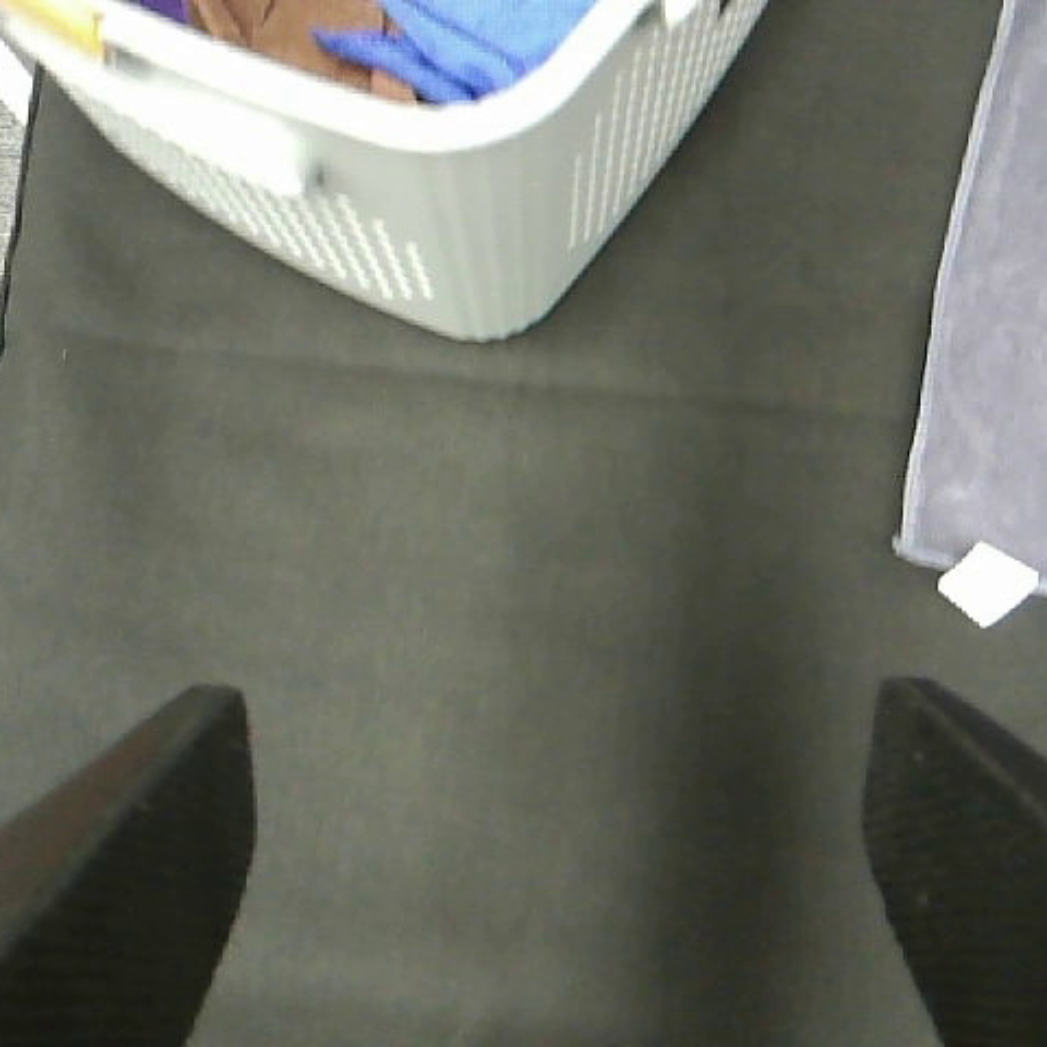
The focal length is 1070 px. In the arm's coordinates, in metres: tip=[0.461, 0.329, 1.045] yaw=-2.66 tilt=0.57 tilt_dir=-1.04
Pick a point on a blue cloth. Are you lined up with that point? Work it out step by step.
Blue cloth: at (461, 49)
Spot straight below the gripper: (559, 718)
Error right in the image ≈ -0.043 m
Error up in the image ≈ 0.256 m
Image right, in the arm's axes = (cos(yaw), sin(yaw)) = (cos(-2.66), sin(-2.66)) = (-0.886, -0.463)
Image up, in the arm's axes = (-sin(yaw), cos(yaw)) = (0.463, -0.886)
Move = error right × image right + error up × image up = -0.043 × (-0.886, -0.463) + 0.256 × (0.463, -0.886) = (0.157, -0.207) m
Goal = tip + move = (0.461, 0.329) + (0.157, -0.207) = (0.618, 0.122) m
Distance to move = √(0.157² + (-0.207)²) = 0.260 m
Lined up (within 0.02 m)? 0.260 ≥ 0.02, so no
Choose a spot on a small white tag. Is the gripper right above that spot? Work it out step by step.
Small white tag: at (989, 583)
Spot straight below the gripper: (559, 718)
Error right in the image ≈ 0.172 m
Error up in the image ≈ 0.057 m
Image right, in the arm's axes = (cos(yaw), sin(yaw)) = (cos(-2.66), sin(-2.66)) = (-0.886, -0.463)
Image up, in the arm's axes = (-sin(yaw), cos(yaw)) = (0.463, -0.886)
Move = error right × image right + error up × image up = 0.172 × (-0.886, -0.463) + 0.057 × (0.463, -0.886) = (-0.126, -0.130) m
Goal = tip + move = (0.461, 0.329) + (-0.126, -0.130) = (0.335, 0.199) m
Distance to move = √((-0.126)² + (-0.130)²) = 0.181 m
Lined up (within 0.02 m)? 0.181 ≥ 0.02, so no
